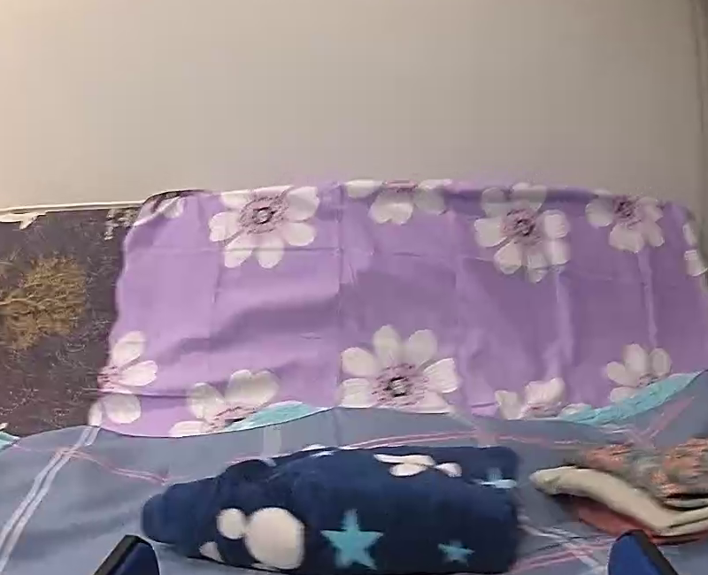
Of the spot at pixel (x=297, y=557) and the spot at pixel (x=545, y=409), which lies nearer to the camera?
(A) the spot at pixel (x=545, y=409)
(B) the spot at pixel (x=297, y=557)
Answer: B
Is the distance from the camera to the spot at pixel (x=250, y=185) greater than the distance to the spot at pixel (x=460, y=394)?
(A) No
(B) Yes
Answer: B
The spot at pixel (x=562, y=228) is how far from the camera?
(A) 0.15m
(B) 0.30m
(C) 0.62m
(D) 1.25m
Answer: D
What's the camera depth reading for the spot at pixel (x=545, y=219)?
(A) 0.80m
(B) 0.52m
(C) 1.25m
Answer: C
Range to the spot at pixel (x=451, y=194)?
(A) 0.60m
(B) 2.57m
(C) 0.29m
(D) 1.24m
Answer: D
